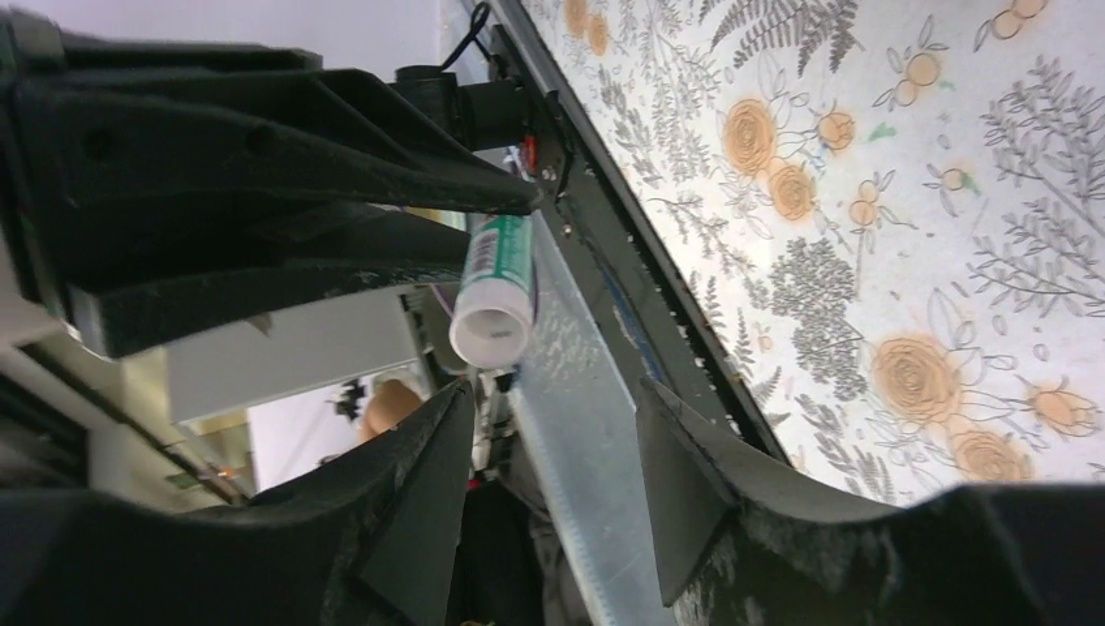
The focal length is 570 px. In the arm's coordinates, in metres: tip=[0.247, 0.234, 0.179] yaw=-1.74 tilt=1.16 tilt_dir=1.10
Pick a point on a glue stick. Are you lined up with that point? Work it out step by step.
Glue stick: pixel (493, 312)
Going straight down, the gripper lands at: (981, 255)
Offset right in the picture ≈ -0.004 m
Offset up in the picture ≈ 0.026 m, after correcting for the viewing angle (in raw pixels, the point is below the landing spot)
Picture right, in the arm's axes = (cos(yaw), sin(yaw)) = (cos(-1.74), sin(-1.74)) = (-0.168, -0.986)
Picture up, in the arm's axes = (-sin(yaw), cos(yaw)) = (0.986, -0.168)
Move = offset right * picture right + offset up * picture up = -0.004 * (-0.168, -0.986) + 0.026 * (0.986, -0.168) = (0.026, 0.000) m
Goal = tip + move = (0.247, 0.234) + (0.026, 0.000) = (0.273, 0.234) m
Distance to move = sqrt(0.026^2 + 0.000^2) = 0.026 m
Lined up (within 0.02 m)? 0.026 >= 0.02, so no
